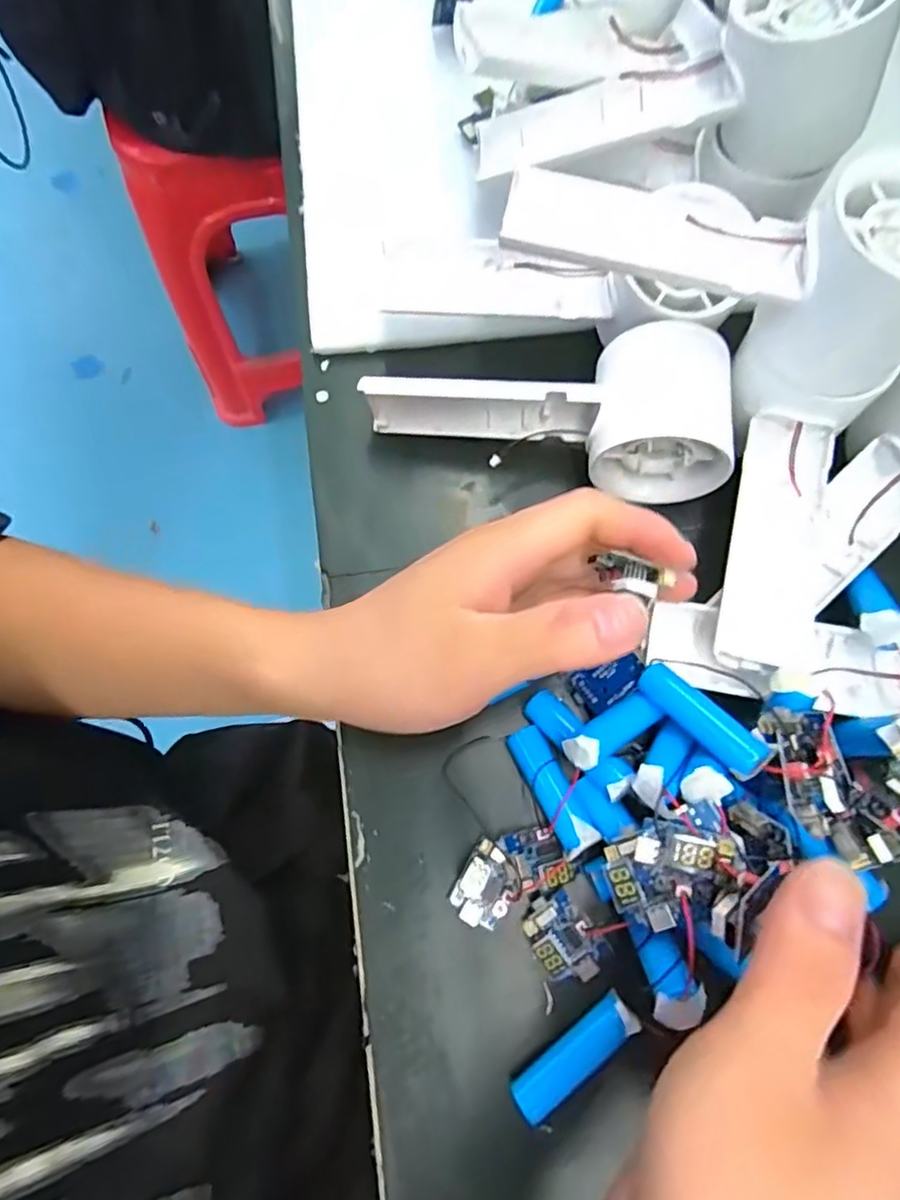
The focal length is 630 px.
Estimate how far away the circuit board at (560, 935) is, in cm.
23.9
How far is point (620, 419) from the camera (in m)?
0.254
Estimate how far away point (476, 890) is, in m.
0.244
